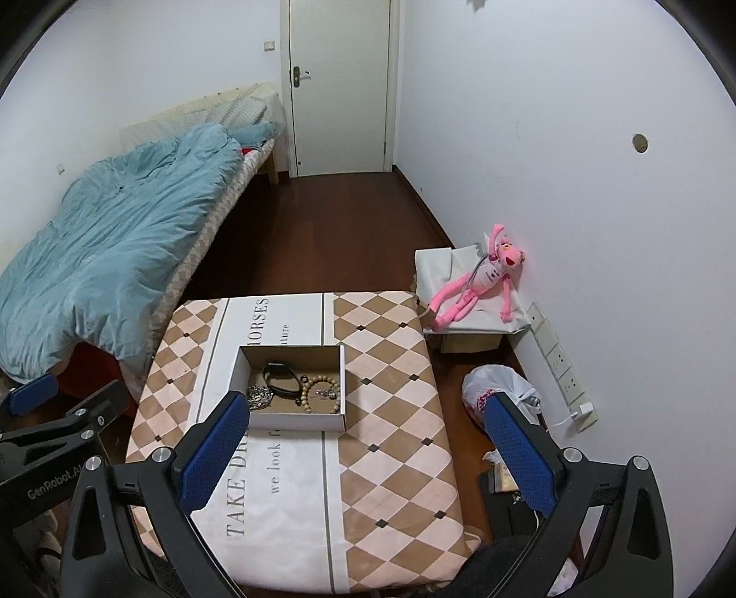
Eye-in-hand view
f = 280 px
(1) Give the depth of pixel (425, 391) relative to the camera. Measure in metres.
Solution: Estimated at 0.46 m.
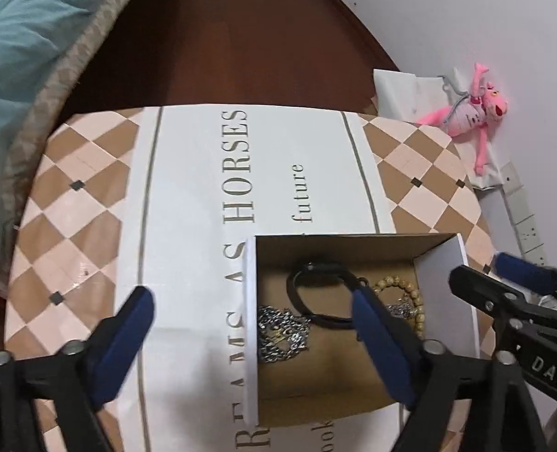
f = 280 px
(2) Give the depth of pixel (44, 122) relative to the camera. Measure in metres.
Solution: Estimated at 0.30 m.
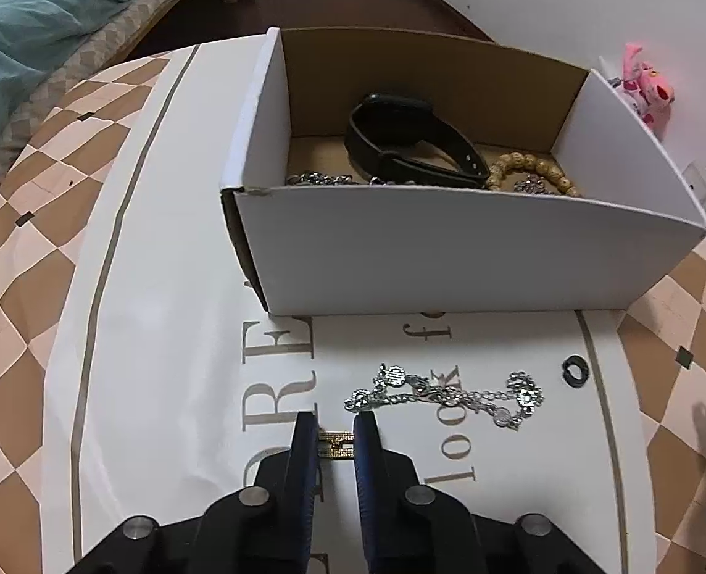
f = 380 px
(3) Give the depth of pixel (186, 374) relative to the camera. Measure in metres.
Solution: Estimated at 0.13 m.
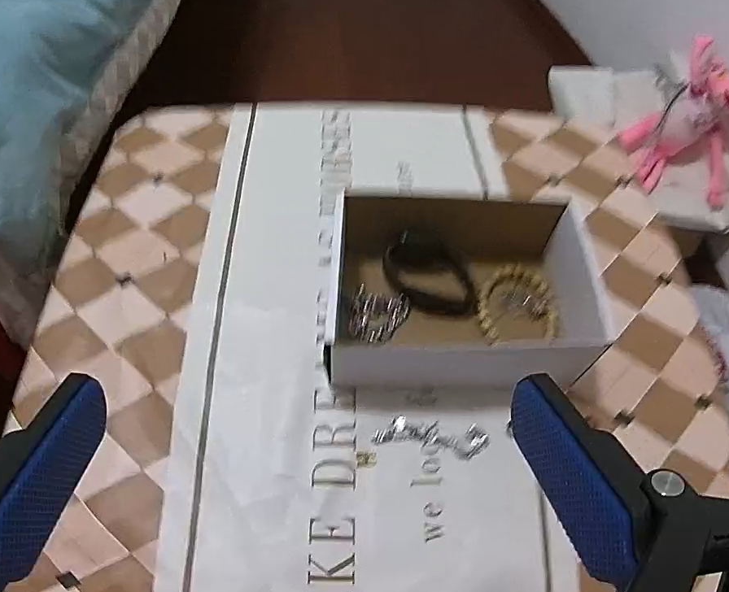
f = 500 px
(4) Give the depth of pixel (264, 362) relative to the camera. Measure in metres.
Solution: Estimated at 0.35 m.
